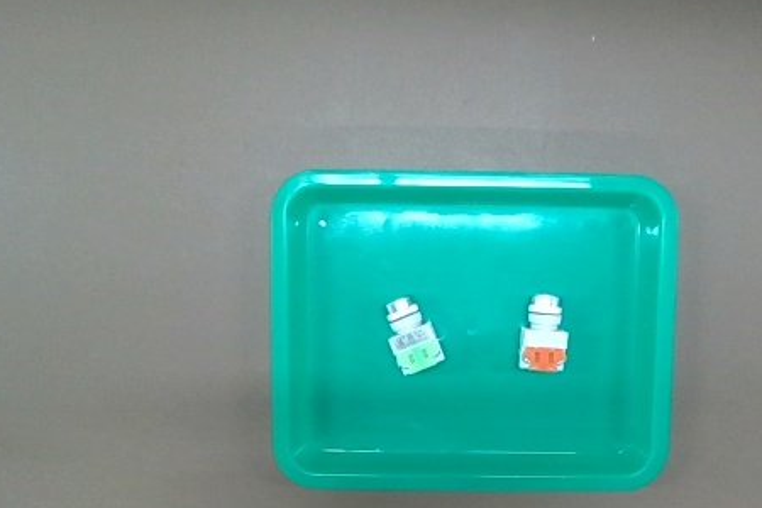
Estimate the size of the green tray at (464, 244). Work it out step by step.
Actual size ≈ 33.0 cm
Edges: (272, 329), (673, 332)
Size in the image = sqrt((673 - 272)^2 + (332 - 329)^2) = 401 px
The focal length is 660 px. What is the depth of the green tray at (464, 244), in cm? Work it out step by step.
Distance from the camera = focal length * actual size / size in the image = 660 * 33.0 / 401 = 54.3 cm
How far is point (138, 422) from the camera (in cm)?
56.6
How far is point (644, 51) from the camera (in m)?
0.549
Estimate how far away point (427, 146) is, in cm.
55.3
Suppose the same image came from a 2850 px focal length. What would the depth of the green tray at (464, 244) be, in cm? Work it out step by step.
Distance from the camera = focal length * actual size / size in the image = 2850 * 33.0 / 401 = 234.5 cm
